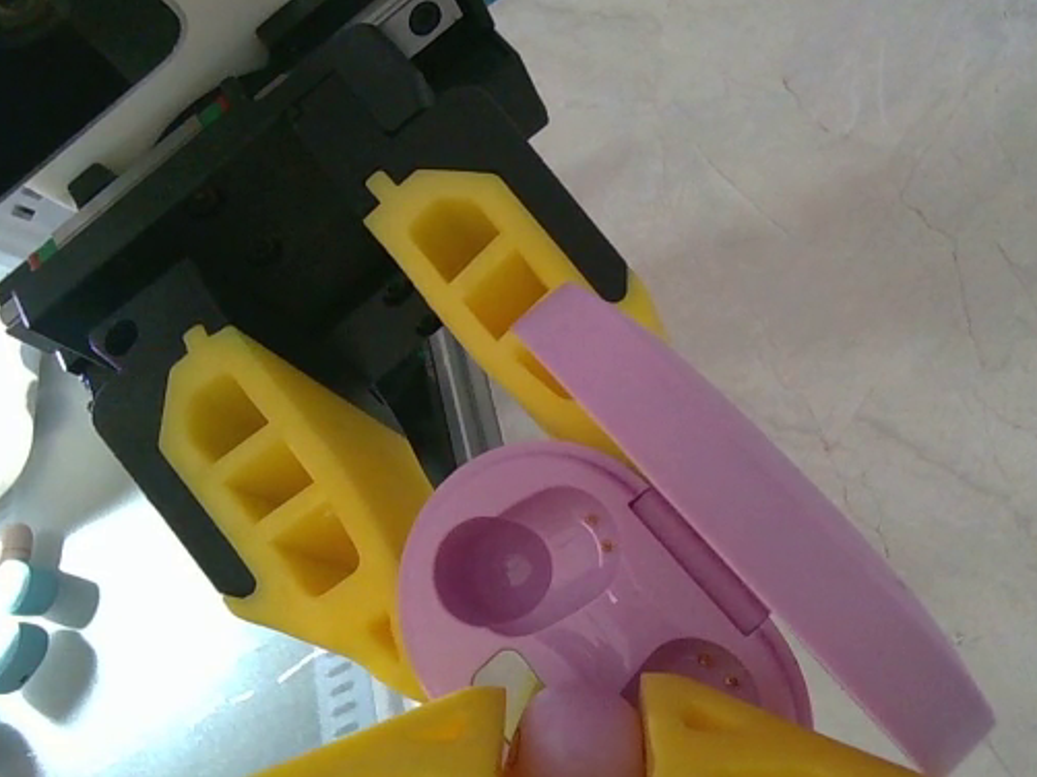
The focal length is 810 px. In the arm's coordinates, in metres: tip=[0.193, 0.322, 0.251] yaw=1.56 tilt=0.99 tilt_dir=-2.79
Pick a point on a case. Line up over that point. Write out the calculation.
Case: at (529, 573)
Spot straight below the gripper: (571, 726)
Offset right in the image ≈ -0.008 m
Offset up in the image ≈ 0.020 m
Image right, in the arm's axes = (cos(yaw), sin(yaw)) = (cos(1.56), sin(1.56)) = (0.011, 1.000)
Image up, in the arm's axes = (-sin(yaw), cos(yaw)) = (-1.000, 0.011)
Move = offset right · image right + offset up · image up = -0.008 · (0.011, 1.000) + 0.020 · (-1.000, 0.011) = (-0.020, -0.008) m
New position = tip + move = (0.193, 0.322) + (-0.020, -0.008) = (0.173, 0.314) m
Length of the move = √((-0.020)² + (-0.008)²) = 0.022 m
Lined up to begin with (within 0.02 m)? 0.022 ≥ 0.02, so no
